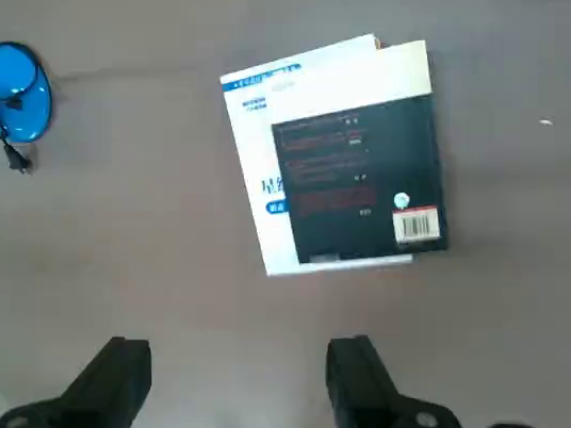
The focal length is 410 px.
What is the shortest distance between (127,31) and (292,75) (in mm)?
246

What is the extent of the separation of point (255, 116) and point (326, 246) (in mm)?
165

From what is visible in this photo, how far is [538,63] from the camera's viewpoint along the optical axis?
16.23 inches

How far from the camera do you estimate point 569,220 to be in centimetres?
44.0

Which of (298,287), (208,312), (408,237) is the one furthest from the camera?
(208,312)

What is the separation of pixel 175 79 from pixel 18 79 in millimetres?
241

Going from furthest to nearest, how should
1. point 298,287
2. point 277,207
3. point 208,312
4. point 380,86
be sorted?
point 208,312 → point 298,287 → point 277,207 → point 380,86

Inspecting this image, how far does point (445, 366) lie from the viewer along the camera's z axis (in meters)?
0.517

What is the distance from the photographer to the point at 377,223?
44.0 centimetres

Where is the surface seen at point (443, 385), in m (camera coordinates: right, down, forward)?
(0.199, 0.217, 0.524)

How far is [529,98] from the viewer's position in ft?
1.383

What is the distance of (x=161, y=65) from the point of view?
20.46 inches

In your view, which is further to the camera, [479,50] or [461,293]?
[461,293]

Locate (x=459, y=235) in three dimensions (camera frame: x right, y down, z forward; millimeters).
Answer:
(197, 25, 473)

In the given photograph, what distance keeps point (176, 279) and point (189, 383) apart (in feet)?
0.580

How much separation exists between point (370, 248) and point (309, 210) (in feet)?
0.255

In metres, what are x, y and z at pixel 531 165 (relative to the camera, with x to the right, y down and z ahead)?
(0.255, -0.050, 0.436)

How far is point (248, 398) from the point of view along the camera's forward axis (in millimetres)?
613

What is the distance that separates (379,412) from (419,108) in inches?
13.94

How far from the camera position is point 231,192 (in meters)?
0.537

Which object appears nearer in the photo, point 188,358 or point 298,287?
point 298,287

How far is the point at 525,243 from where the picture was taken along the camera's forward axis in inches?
17.97
